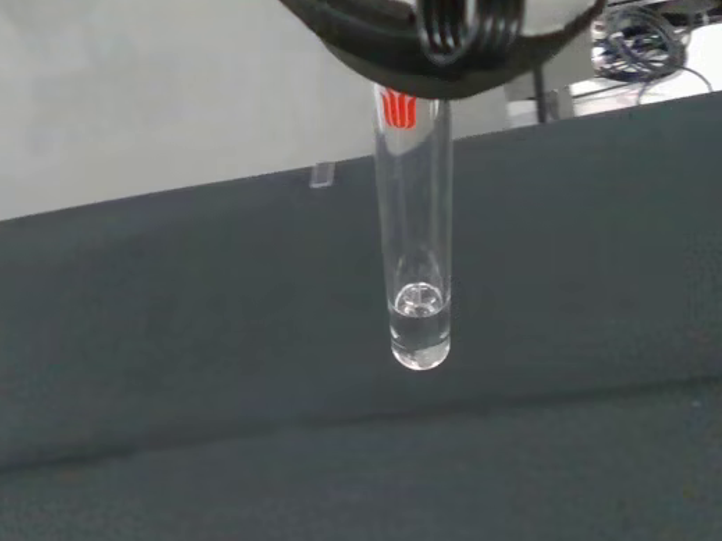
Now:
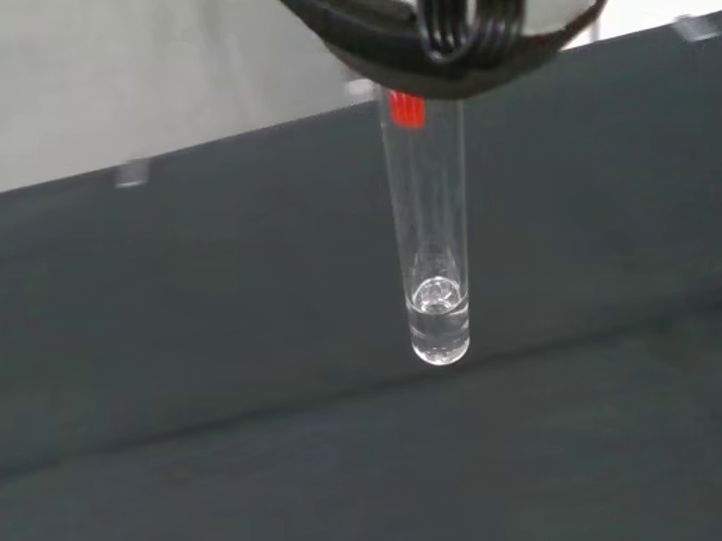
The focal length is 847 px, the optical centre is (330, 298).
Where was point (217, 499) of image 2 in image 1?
[401, 482]
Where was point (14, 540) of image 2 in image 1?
[211, 495]
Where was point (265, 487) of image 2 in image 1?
[447, 476]
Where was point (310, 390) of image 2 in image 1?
[493, 390]
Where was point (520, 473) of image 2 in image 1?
[712, 493]
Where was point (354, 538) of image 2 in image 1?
[536, 534]
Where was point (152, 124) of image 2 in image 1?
[320, 130]
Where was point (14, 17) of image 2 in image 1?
[208, 22]
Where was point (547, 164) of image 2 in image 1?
out of view
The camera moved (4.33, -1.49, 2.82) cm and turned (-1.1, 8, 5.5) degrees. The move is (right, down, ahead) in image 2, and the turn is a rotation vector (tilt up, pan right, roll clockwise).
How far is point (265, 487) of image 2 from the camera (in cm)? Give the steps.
Same point in image 1: (447, 476)
Lens distortion: small
Corrected for the turn = (447, 476) rotated by (1.1, -8, -5.5) degrees = (343, 451)
Disparity in x = 343 - 265 = 78 px
Pixels from centre = 343 - 330 = 13 px
Depth = (focal length × move right - pixels from centre × move ahead) / disparity = (847 × 4.33 - 13 × 2.82) / 78 = (3667.51 - 36.66) / 78 = 3630.85 / 78 = 46.5 cm
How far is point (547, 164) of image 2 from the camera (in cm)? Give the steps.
Same point in image 1: out of view, so can't triangulate
Depth by eye ≈ 63.8 cm
